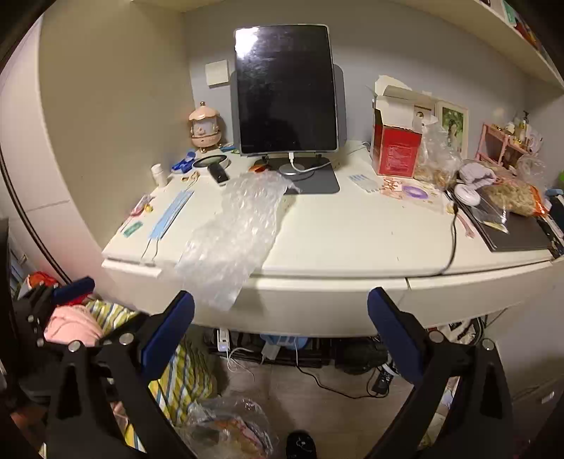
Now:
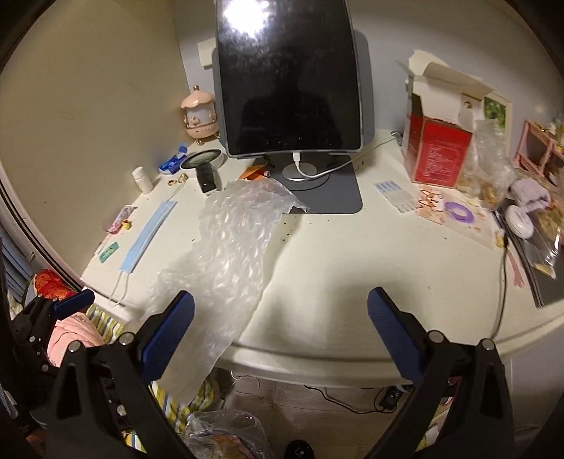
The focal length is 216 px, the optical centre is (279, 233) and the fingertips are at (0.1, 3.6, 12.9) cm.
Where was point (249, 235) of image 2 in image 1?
[264, 201]
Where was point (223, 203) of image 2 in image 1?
[242, 184]
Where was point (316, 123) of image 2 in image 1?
[304, 132]
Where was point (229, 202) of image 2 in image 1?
[246, 182]
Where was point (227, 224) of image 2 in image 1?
[246, 196]
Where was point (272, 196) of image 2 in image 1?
[277, 179]
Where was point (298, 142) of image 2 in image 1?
[292, 145]
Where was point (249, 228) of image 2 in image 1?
[264, 197]
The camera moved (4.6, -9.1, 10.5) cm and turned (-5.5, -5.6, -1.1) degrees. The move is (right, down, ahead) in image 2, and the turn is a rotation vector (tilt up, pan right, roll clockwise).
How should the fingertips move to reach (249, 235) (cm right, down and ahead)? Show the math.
Match in image 1: (264, 201)
Lens distortion: small
Corrected for the turn = (264, 201) rotated by (5.5, 5.6, 1.1) degrees = (286, 179)
Disparity in y = 179 − 235 = -56 px
Pixels from centre = 179 − 233 = -54 px
Depth = (focal length × move down − pixels from centre × move ahead) ÷ disparity = (216 × (-9.1) − (-54) × 10.5) ÷ (-56) = (-1965.6 − (-567)) ÷ (-56) = -1398.6 ÷ (-56) = 25.0 cm
Right of the camera = (x − centre x) × depth ÷ focal length = (249 − 279) × 25.0 ÷ 216 = -3.5 cm
Down from the camera = (y − centre y) × depth ÷ focal length = (235 − 233) × 25.0 ÷ 216 = 0.2 cm
From the fingertips = (right, down, depth) − fingertips = (-3.5, 0.2, 25.0) − (0.1, 3.6, 12.9) = (-3.6, -3.4, 12.1) cm
Would the fingertips close on that exact spot? no
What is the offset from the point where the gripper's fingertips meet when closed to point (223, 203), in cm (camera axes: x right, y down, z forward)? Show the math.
Match in image 1: (242, 184)
Lens distortion: small
Corrected for the turn = (242, 184) rotated by (5.5, 5.6, 1.1) degrees = (264, 162)
Disparity in x = 264 − 223 = 41 px
Pixels from centre = 264 − 279 = -15 px
Depth = (focal length × move right − pixels from centre × move ahead) ÷ disparity = (216 × 4.6 − (-15) × 10.5) ÷ 41 = (993.6 − (-157.5)) ÷ 41 = 1151.1 ÷ 41 = 28.1 cm
Right of the camera ≈ -7.5 cm
Down from the camera ≈ -3.9 cm
From the fingertips = (right, down, depth) − fingertips = (-7.5, -3.9, 28.1) − (0.1, 3.6, 12.9) = (-7.6, -7.5, 15.2) cm
Would the fingertips close on that exact spot? no
